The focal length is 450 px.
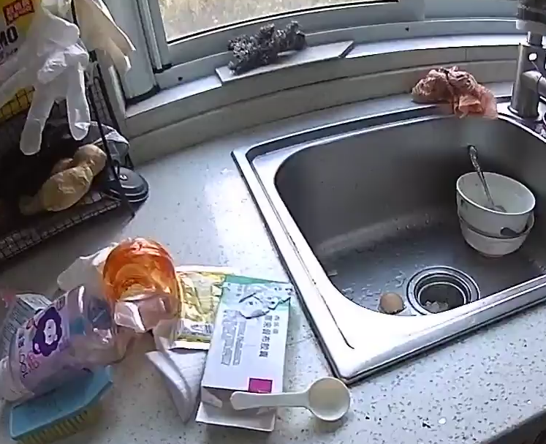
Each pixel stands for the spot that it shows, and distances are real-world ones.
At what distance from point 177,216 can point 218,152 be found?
0.149 m

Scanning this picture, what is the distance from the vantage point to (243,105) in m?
0.672

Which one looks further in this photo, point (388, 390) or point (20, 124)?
point (20, 124)

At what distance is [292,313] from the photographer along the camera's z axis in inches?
14.64

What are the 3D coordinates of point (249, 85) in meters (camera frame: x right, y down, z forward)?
(-0.042, -0.209, 0.663)

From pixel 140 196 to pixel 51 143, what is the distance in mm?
142

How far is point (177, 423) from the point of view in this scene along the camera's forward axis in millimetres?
309

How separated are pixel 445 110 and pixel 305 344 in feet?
1.590

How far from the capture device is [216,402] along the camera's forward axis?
28.9 centimetres

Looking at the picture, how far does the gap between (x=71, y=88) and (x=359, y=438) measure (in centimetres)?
44.9

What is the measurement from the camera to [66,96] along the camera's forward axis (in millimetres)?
449

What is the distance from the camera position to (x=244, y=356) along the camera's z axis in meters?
0.310

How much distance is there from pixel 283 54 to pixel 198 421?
58.2 cm

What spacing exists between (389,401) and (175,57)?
625mm

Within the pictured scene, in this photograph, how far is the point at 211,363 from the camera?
305mm

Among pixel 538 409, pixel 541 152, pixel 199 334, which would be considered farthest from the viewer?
pixel 541 152

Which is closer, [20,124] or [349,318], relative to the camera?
[349,318]

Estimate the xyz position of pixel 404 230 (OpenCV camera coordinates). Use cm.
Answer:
(21.6, 1.0, 72.0)

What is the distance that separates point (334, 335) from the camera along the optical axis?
0.337 meters

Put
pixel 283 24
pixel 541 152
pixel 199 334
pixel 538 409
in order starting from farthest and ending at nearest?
1. pixel 283 24
2. pixel 541 152
3. pixel 199 334
4. pixel 538 409

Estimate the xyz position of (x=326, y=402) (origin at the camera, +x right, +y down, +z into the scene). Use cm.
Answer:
(3.5, 12.4, 28.9)

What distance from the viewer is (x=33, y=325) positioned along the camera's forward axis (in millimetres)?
344

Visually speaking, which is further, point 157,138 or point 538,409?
point 157,138
